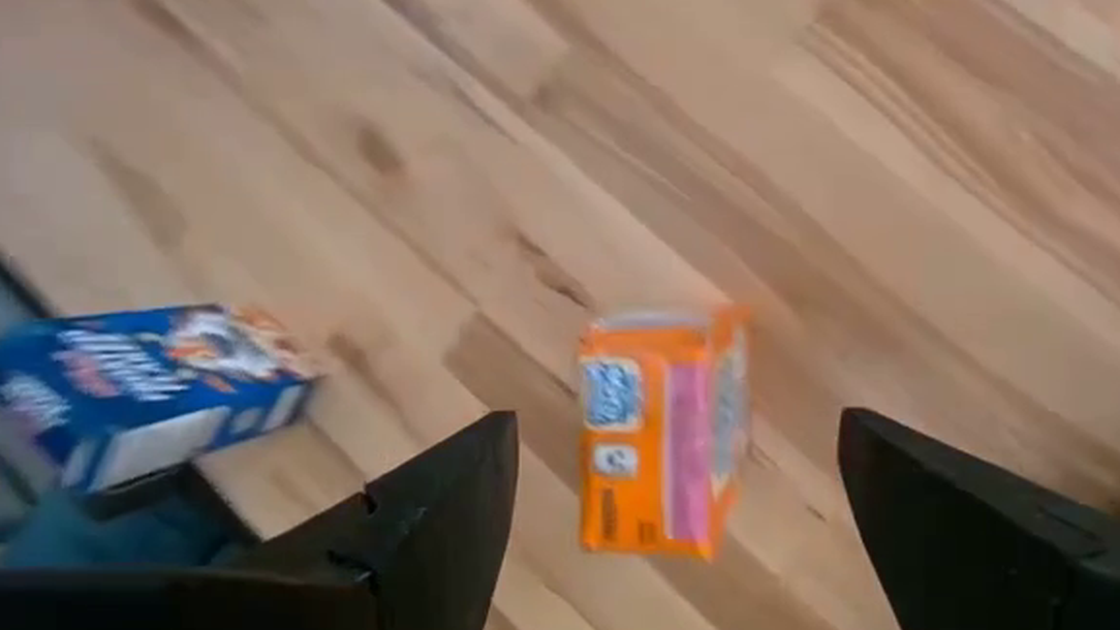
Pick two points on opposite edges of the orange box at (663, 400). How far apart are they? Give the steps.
Physical span ≈ 7.3 cm
Edge pixels: (663, 313), (663, 553)
Span in the image = 553 - 313 = 240 px
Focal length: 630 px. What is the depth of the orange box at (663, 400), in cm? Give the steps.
Distance from the camera = focal length * physical span / span in the image = 630 * 7.3 / 240 = 19.2 cm
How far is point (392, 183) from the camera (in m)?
0.348
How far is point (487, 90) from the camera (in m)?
0.324
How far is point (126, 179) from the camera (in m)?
0.408
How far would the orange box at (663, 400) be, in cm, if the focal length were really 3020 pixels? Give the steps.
Distance from the camera = focal length * physical span / span in the image = 3020 * 7.3 / 240 = 91.9 cm
